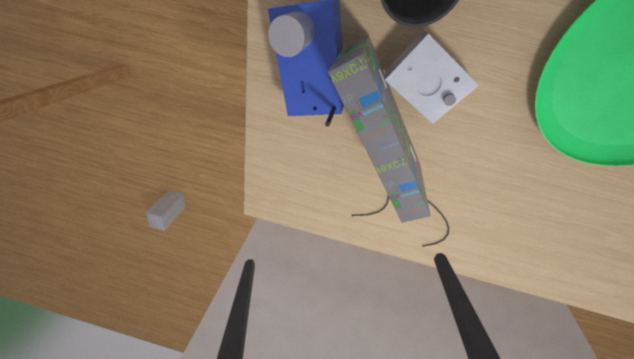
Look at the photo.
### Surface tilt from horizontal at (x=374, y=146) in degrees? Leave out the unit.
0

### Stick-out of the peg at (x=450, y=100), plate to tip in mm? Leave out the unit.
8

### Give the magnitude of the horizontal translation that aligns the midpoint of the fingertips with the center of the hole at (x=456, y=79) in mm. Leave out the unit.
102

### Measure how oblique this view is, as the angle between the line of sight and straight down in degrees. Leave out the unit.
37

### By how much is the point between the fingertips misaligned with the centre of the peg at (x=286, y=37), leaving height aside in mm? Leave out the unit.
107

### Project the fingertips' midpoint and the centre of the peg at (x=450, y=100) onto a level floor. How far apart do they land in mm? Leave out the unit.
100

